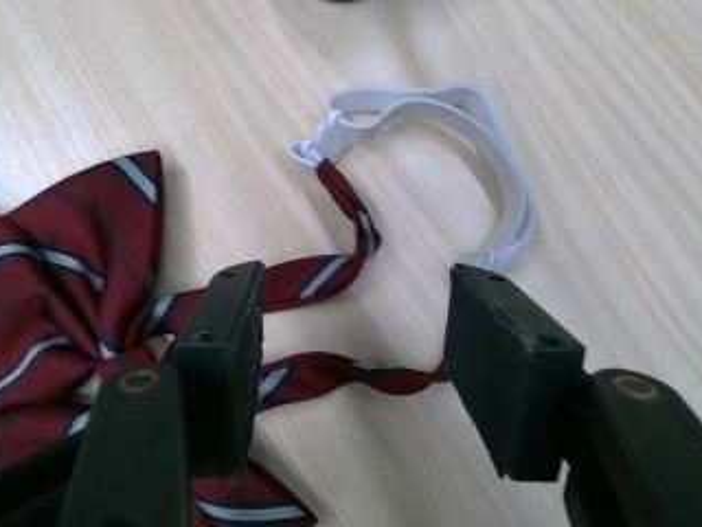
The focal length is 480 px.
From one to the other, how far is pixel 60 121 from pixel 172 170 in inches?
1.62

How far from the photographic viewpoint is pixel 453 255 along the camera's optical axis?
0.155 meters

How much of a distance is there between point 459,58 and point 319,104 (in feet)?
0.163

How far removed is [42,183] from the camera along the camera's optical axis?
0.479ft

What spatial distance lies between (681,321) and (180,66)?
18.1cm

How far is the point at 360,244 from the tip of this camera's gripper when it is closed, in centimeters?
3.5

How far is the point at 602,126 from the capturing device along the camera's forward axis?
0.164 m

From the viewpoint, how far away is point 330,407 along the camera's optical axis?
0.146 meters

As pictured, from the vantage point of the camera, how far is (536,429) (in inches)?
2.96

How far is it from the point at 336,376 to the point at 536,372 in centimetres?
7.7

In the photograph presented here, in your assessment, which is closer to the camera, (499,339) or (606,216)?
(499,339)

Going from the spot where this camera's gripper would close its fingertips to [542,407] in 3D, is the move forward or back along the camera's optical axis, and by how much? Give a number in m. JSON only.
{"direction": "back", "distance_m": 0.039}

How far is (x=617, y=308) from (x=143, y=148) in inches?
6.30

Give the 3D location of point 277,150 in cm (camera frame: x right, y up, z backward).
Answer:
(-2.4, 3.7, -15.4)

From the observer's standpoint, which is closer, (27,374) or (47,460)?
(47,460)

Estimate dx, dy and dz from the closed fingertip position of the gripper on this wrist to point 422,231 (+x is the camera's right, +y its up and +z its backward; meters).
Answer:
(0.024, 0.017, -0.042)

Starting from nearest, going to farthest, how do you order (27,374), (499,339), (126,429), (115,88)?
(126,429) < (499,339) < (27,374) < (115,88)

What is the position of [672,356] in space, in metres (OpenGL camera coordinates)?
(0.100, -0.029, -0.157)

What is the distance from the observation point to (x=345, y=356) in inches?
5.47

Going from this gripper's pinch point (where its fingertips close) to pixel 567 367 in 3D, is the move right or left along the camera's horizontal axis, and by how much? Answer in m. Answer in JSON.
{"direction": "right", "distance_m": 0.032}

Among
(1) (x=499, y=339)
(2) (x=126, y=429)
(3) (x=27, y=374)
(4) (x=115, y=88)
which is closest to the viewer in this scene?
(2) (x=126, y=429)

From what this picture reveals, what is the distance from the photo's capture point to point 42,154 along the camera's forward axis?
0.482ft

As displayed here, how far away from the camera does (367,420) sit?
0.146 meters

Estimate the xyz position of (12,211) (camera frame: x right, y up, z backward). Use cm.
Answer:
(-10.7, 1.6, -14.1)

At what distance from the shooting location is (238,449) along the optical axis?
75 millimetres

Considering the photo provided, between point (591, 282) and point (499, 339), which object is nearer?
point (499, 339)

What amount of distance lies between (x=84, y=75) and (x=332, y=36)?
0.084 m
